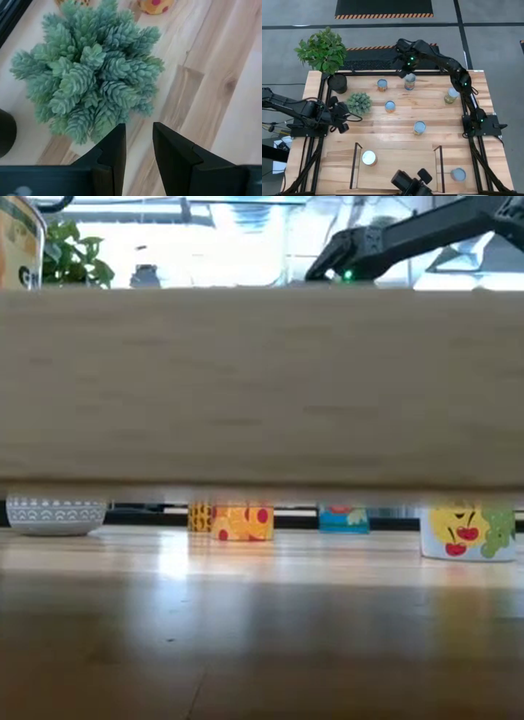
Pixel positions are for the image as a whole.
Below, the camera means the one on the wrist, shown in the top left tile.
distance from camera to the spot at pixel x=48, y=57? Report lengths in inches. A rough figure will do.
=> 6
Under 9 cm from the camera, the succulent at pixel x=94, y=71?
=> no
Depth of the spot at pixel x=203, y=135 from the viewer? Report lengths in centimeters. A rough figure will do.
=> 24
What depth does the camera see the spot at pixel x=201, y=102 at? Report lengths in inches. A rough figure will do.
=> 10
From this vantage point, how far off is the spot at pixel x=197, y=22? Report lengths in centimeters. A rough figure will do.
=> 29
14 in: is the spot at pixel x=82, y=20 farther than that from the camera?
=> no
